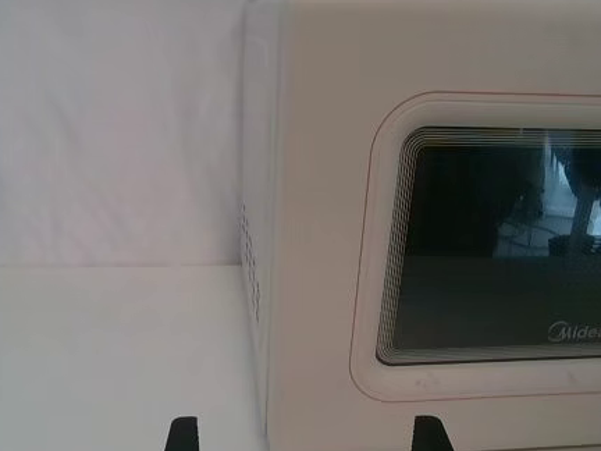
**The surface at (x=141, y=96) vs the surface at (x=514, y=288): is the first one farther from the camera? Answer yes or no.**
yes

**The surface at (x=117, y=291) or the surface at (x=365, y=213): which one is nearer the camera?**
the surface at (x=365, y=213)

**Please estimate how far the surface at (x=117, y=291) lies from the surface at (x=85, y=439). Measure in inches.**
7.3 inches

**How far away from the viewer does the surface at (x=85, y=439) sit, in inches?**
13.1 inches

**Work out how far the surface at (x=329, y=384) is from the camera's viewpoint. Measure in inches.**
11.4 inches

